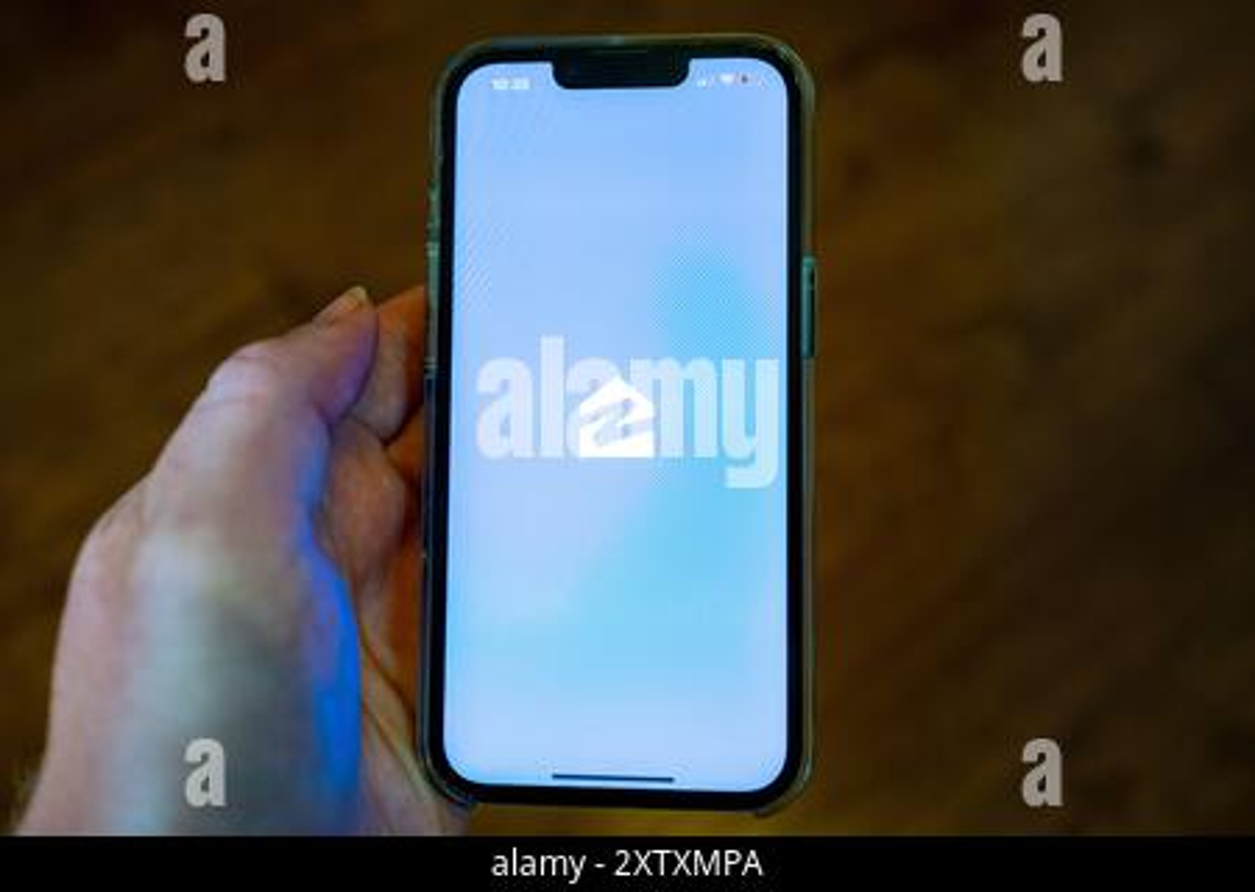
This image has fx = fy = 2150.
From the lens, the smartphone located at (620, 422) is about 421 mm away.
The camera sees the surface at (224, 313) at a depth of 518 mm.
The camera depth at the surface at (453, 648) is 422 mm.
From the viewpoint of this photo, the surface at (651, 486) is 421 mm away.
The direct distance between the smartphone located at (620, 422) and the surface at (453, 648) works out to 55 mm.
